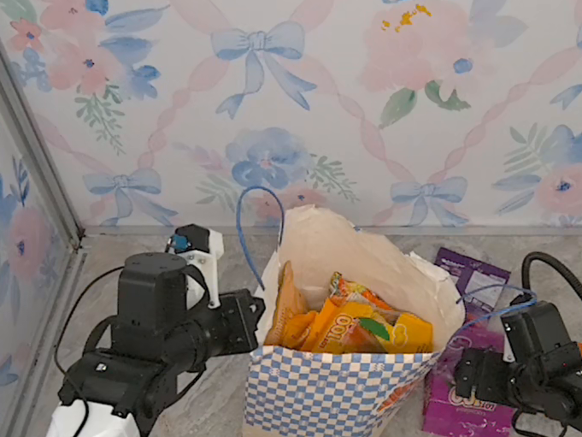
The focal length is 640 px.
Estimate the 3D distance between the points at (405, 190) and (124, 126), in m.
0.512
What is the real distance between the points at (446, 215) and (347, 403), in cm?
57.7
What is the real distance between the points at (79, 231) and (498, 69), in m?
0.831
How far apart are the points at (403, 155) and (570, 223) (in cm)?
38.6
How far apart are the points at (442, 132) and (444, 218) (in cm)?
20.3
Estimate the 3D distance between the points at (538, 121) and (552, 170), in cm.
11.2
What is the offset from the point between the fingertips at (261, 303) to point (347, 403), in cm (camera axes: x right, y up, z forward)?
10.6, -12.4, 0.2
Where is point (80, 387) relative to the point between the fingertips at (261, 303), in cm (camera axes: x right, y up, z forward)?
-12.1, -6.9, -25.3
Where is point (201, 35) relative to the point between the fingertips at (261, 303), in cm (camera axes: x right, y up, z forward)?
-11.5, 40.5, 18.2
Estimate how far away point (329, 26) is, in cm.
96.4
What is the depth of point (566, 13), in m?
0.944
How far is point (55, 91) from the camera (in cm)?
103.4
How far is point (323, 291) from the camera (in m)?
1.020
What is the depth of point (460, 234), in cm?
123.5
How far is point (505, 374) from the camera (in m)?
0.813
